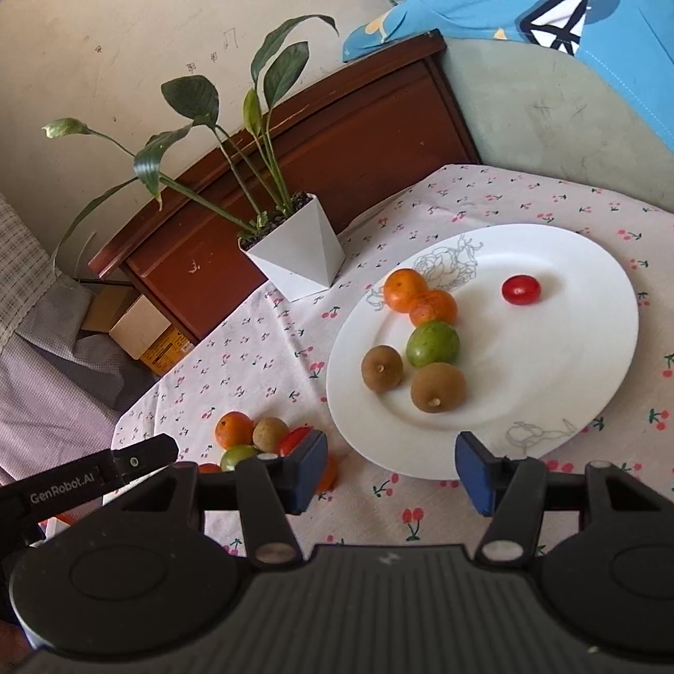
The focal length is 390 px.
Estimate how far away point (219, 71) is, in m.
0.578
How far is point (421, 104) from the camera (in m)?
0.409
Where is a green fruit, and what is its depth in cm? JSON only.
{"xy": [433, 342], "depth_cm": 21.9}
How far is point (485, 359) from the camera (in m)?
0.226
